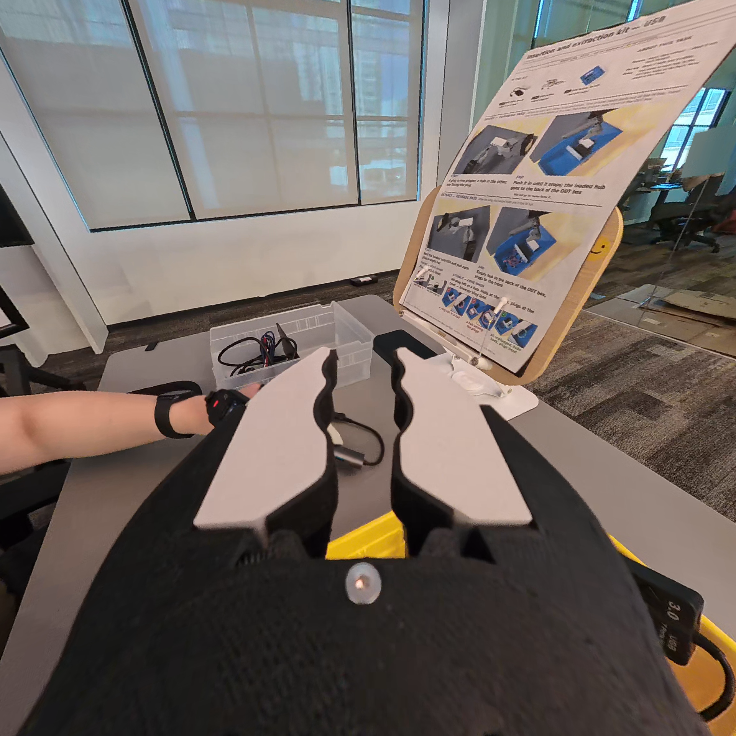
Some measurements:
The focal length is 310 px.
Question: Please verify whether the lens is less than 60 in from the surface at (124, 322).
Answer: No.

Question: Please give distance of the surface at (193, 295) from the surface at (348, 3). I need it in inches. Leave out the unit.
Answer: 103.5

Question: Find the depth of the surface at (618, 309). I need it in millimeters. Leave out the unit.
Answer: 2597

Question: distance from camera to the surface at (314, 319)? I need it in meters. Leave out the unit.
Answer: 0.734

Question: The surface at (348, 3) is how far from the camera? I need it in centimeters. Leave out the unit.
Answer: 241.3

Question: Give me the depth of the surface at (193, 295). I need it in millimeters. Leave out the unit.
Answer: 2752

